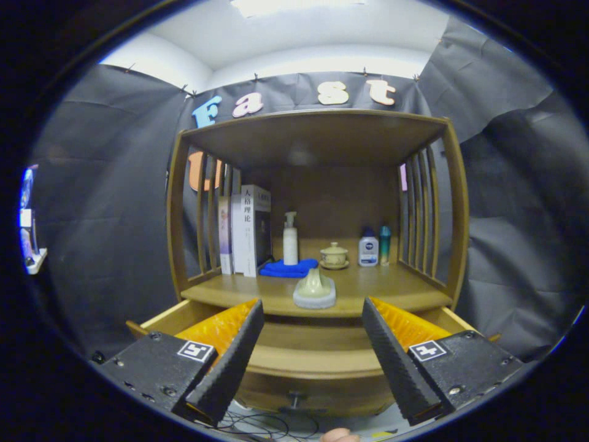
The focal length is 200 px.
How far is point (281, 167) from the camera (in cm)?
61.3
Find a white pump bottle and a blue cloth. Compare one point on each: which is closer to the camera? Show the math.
White pump bottle: at (290, 237), depth ≈ 58.7 cm
Blue cloth: at (288, 268), depth ≈ 49.7 cm
Depths: 49.7 < 58.7
Answer: blue cloth
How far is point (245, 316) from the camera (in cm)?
11.0
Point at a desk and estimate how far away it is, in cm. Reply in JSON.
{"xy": [396, 288], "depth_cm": 36.3}
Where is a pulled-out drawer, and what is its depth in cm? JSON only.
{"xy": [311, 350], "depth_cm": 29.9}
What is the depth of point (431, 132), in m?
0.31
